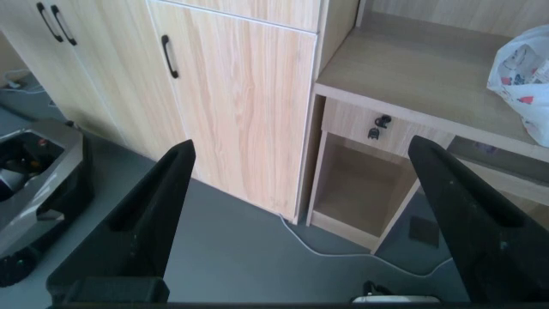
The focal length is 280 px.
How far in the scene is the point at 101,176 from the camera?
1.133 meters

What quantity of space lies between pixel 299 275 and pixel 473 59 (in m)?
0.768

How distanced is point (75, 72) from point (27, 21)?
0.174 meters

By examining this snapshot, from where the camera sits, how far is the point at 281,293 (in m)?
0.889

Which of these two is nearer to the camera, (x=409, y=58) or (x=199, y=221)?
(x=409, y=58)

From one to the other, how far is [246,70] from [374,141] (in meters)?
0.326

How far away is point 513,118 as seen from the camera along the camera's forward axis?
52.7cm

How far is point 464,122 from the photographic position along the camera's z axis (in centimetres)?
51.7

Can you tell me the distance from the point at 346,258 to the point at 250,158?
47.5cm

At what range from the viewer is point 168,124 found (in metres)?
0.906

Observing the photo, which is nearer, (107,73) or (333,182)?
(107,73)

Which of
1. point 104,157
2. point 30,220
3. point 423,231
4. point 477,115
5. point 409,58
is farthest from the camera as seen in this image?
point 104,157

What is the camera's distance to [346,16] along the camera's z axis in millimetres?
638

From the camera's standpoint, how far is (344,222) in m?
0.931

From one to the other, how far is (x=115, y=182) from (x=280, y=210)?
670 millimetres

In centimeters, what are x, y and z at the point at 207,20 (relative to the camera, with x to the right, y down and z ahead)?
(-13.6, -29.4, 59.1)

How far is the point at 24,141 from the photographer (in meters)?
1.006

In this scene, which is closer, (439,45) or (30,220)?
(439,45)

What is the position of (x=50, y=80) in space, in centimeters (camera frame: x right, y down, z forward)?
(-82.0, -29.8, 104.6)

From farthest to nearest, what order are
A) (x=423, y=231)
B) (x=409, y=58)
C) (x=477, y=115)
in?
1. (x=423, y=231)
2. (x=409, y=58)
3. (x=477, y=115)

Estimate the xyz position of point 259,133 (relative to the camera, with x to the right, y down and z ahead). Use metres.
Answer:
(-0.034, -0.072, 0.753)

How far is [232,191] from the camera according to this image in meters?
1.022

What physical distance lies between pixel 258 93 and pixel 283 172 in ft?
0.858
